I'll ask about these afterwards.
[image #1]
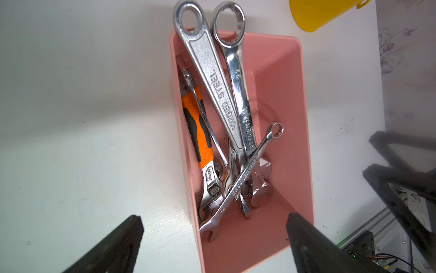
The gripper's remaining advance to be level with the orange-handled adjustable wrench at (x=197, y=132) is 4.6 in.
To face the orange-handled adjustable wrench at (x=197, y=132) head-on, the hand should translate 0.9 in left and 0.0 in up.
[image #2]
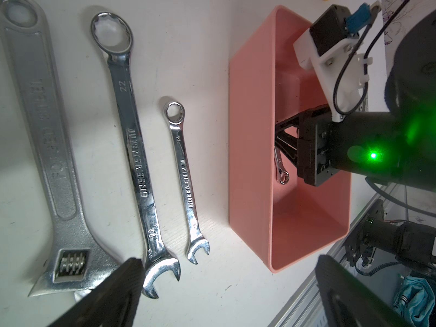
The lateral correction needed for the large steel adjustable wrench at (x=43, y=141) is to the left.
